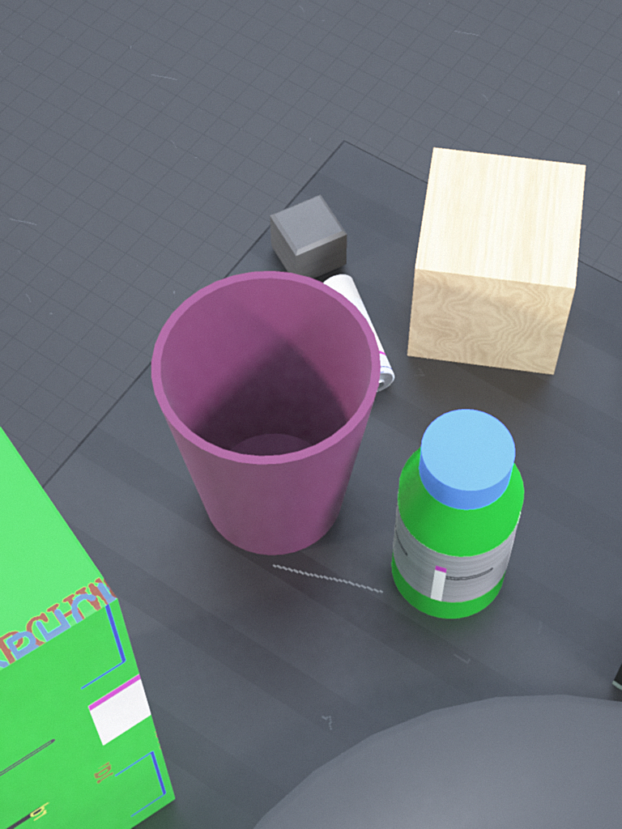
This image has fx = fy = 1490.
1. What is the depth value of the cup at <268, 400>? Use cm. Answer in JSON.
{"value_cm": 56.4}
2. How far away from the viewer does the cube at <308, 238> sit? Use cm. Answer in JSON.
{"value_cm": 60.5}
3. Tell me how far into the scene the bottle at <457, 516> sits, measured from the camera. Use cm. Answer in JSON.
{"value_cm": 48.6}
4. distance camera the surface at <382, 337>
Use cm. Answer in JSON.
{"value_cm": 60.8}
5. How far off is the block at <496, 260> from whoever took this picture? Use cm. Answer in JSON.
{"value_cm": 55.5}
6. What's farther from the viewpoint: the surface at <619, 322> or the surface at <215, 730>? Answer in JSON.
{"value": "surface at <619, 322>"}
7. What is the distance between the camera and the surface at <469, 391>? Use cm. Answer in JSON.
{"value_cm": 59.5}
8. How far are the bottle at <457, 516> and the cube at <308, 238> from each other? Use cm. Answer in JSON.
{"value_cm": 16.6}
